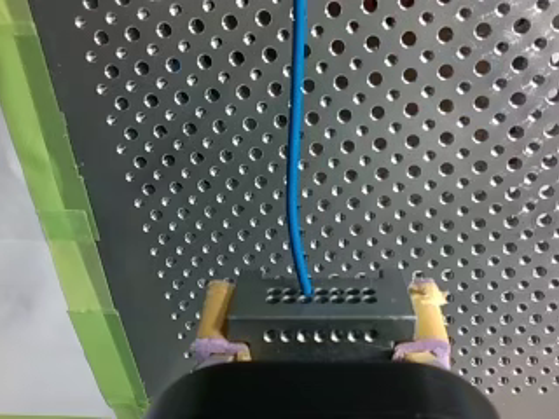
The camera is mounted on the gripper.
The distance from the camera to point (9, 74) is 34.7 centimeters.
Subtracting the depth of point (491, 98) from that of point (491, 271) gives 5.4 centimeters.
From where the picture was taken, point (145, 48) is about 32.3 centimeters away.
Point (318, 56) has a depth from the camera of 30.6 centimeters.
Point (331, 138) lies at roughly 32.9 centimeters from the camera.
